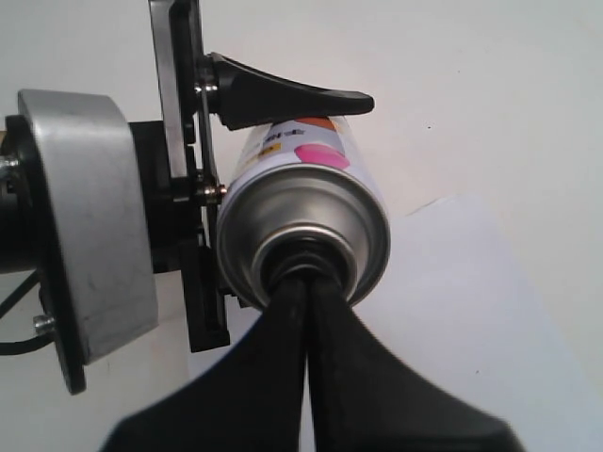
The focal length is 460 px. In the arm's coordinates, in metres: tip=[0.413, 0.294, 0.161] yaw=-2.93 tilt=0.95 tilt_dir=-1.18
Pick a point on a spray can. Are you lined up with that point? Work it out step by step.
Spray can: at (320, 201)
Where the gripper would land if lowered straight down: (369, 432)
Gap right in the image ≈ 0.004 m
Gap up in the image ≈ 0.045 m
Image right, in the arm's axes = (cos(yaw), sin(yaw)) = (cos(-2.93), sin(-2.93)) = (-0.978, -0.210)
Image up, in the arm's axes = (-sin(yaw), cos(yaw)) = (0.210, -0.978)
Move = gap right · image right + gap up · image up = 0.004 · (-0.978, -0.210) + 0.045 · (0.210, -0.978) = (0.006, -0.045) m
New position = tip + move = (0.413, 0.294) + (0.006, -0.045) = (0.419, 0.249) m
Distance to move = √(0.006² + (-0.045)²) = 0.045 m
Lined up (within 0.02 m)? 0.045 ≥ 0.02, so no
